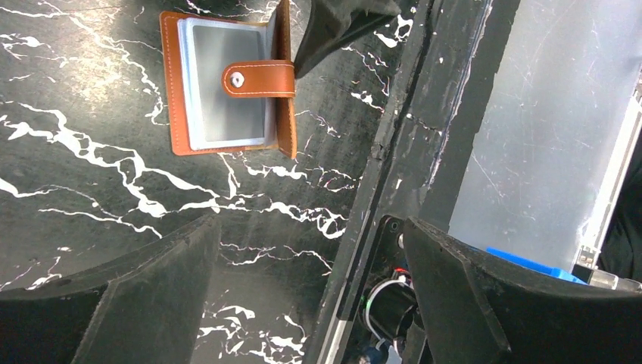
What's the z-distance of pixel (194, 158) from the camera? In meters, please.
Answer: The depth is 0.265 m.
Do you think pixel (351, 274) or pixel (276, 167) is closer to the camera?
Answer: Pixel (276, 167) is closer.
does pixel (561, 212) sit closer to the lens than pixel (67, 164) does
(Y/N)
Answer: N
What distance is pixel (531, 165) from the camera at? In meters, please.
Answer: Around 0.491 m.
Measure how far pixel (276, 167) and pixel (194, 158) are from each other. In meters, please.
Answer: About 0.072 m.
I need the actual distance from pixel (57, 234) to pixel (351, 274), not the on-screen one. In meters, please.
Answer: Around 0.270 m, point to point.
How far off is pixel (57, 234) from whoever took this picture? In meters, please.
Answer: It's roughly 0.230 m from the lens.
